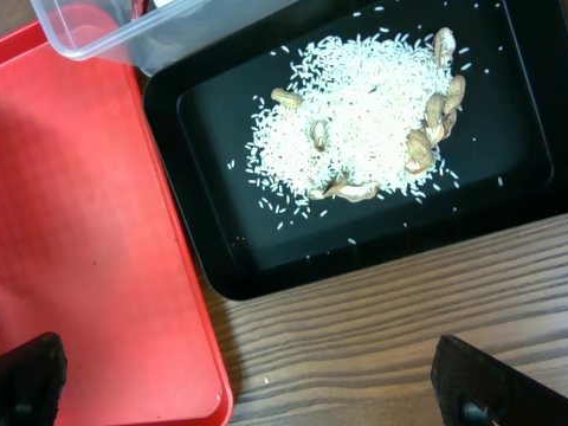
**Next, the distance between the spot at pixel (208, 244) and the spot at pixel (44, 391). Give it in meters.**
0.230 meters

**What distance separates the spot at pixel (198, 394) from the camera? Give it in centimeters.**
36.2 centimeters

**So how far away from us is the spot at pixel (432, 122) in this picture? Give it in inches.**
11.1 inches

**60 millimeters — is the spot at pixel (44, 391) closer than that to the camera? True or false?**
false

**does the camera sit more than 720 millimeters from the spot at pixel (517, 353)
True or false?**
false

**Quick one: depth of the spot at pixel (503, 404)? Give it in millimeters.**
73 millimeters

